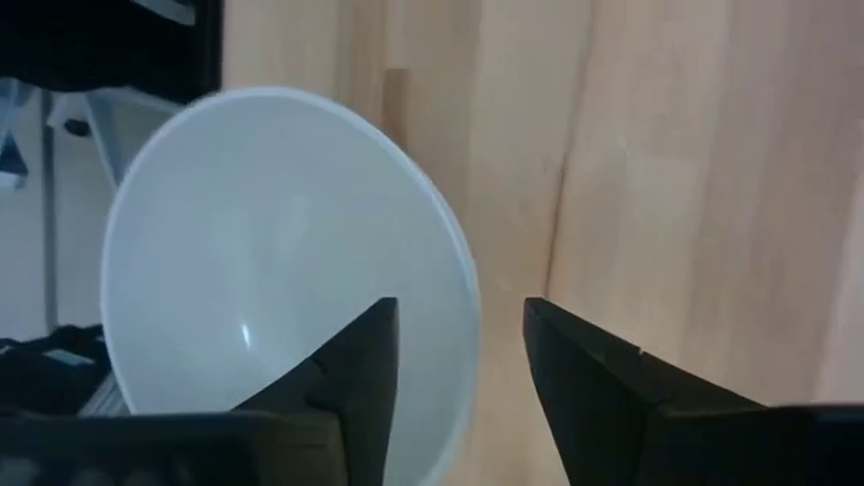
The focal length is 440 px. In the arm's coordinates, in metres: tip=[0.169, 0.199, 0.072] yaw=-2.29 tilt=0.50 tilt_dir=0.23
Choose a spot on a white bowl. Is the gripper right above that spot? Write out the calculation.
White bowl: pixel (284, 222)
Spot straight below the gripper: (534, 273)
Gap right in the image: about -0.094 m
Gap up in the image: about 0.020 m
Image right, in the arm's axes = (cos(yaw), sin(yaw)) = (cos(-2.29), sin(-2.29)) = (-0.659, -0.752)
Image up, in the arm's axes = (-sin(yaw), cos(yaw)) = (0.752, -0.659)
Move = gap right * image right + gap up * image up = -0.094 * (-0.659, -0.752) + 0.020 * (0.752, -0.659) = (0.077, 0.058) m
New position = tip + move = (0.169, 0.199) + (0.077, 0.058) = (0.246, 0.257) m
Distance to move = sqrt(0.077^2 + 0.058^2) = 0.096 m
Lined up (within 0.02 m)? 0.096 >= 0.02, so no
